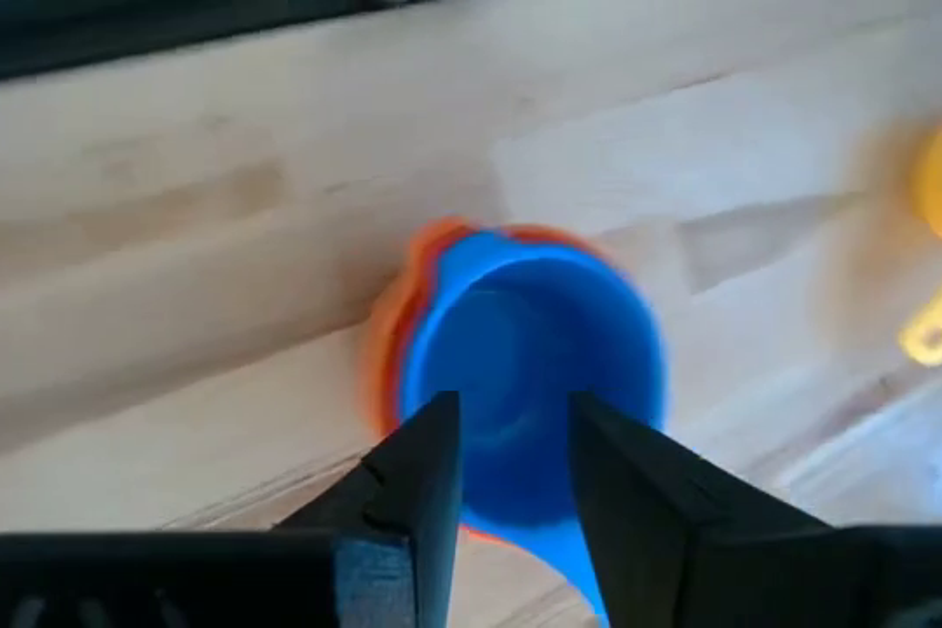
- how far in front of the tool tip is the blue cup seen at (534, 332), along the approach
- 7.7 centimetres
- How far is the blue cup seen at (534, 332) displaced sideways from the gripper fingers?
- 1.2 centimetres to the right
